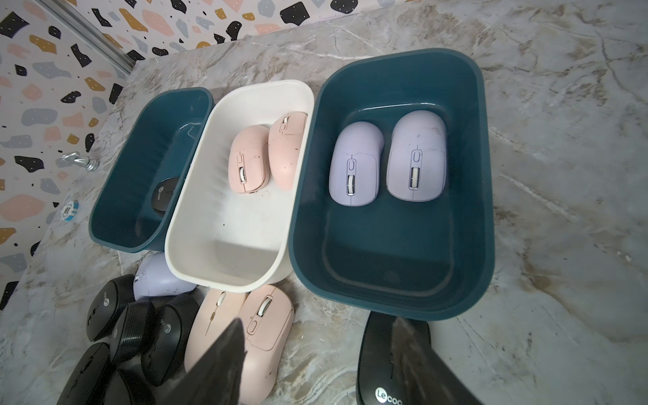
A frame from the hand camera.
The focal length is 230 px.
Point to a lone black mouse, then give the depth in mm.
(x=382, y=368), 190 mm
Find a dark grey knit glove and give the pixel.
There isn't a dark grey knit glove in this view.
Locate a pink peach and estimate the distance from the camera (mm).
This image doesn't seem to have a pink peach in it.
